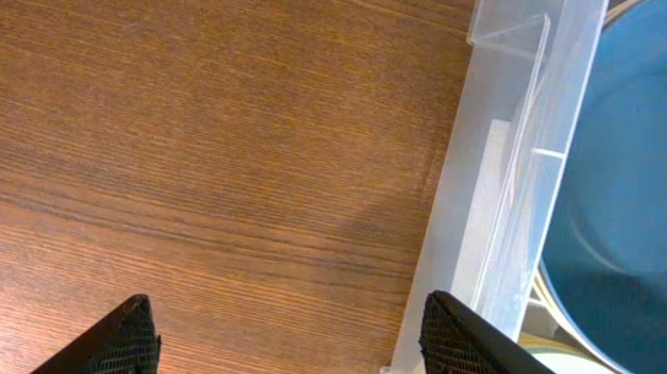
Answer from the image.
- Could you work out how far sideways the hand needs to shift to line up with the blue bowl near x=651, y=235? Measure in inches. Roughly is fine. Format: JSON Use signs: + is right.
- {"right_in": 8}
- What is the projected distance from the fingertips to the blue bowl near x=651, y=235 along the approach direction? Measure in inches. Roughly is fine. Format: JSON
- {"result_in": 6}
